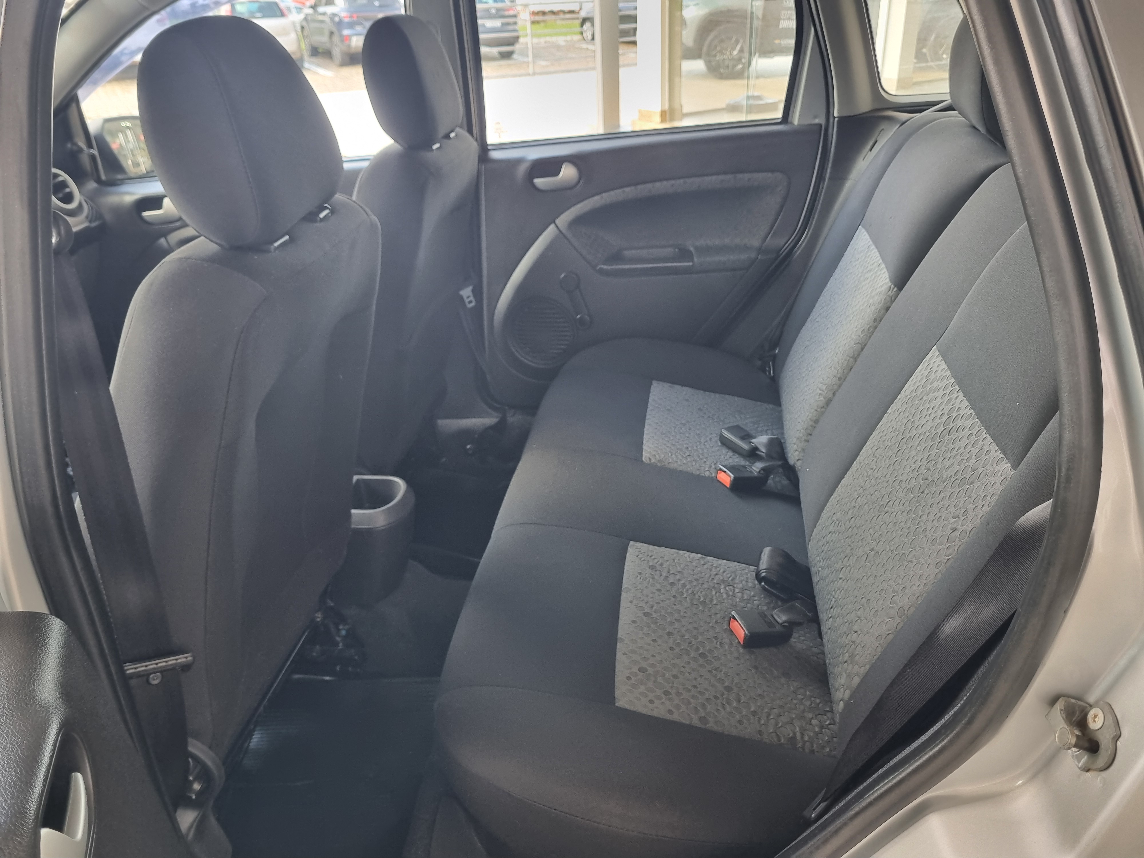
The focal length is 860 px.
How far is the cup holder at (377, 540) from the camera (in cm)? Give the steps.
Edge pixels: (390, 475), (362, 606)
Real size ≈ 26.1 cm
Size in pixels = sqrt((390 - 362)^2 + (606 - 475)^2) = 134 px
Depth = focal length * real size / size in pixels = 860 * 26.1 / 134 = 167.5 cm
